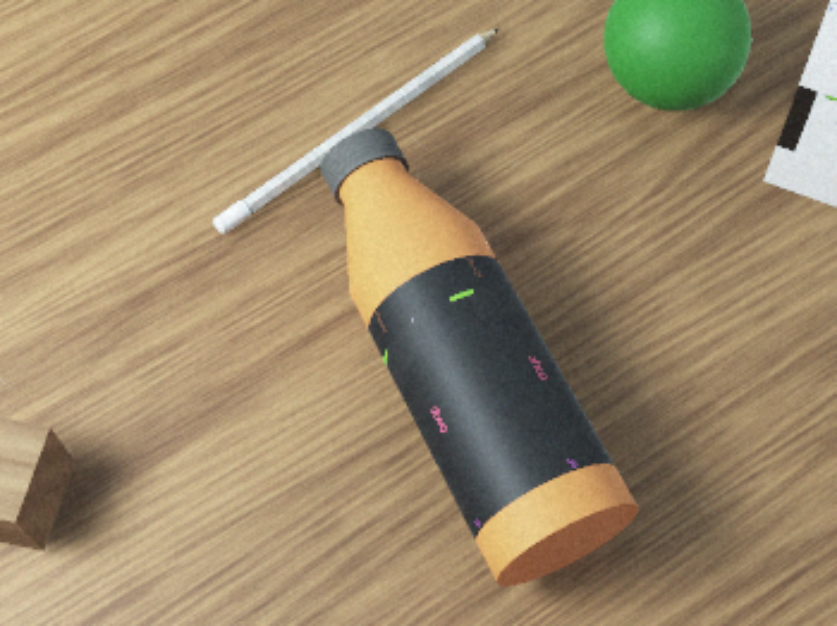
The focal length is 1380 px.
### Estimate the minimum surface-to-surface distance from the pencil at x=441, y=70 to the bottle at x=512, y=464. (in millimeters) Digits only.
19

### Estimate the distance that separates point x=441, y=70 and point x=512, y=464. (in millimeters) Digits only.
190

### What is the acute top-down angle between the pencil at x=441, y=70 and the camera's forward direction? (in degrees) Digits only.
53

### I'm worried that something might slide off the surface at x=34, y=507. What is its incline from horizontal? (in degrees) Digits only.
89

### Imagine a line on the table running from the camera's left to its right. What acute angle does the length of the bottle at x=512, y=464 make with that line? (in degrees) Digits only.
65

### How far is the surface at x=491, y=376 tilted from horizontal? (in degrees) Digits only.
2

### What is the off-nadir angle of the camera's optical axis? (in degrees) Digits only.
26

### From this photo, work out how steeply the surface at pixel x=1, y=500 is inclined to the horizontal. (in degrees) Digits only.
0

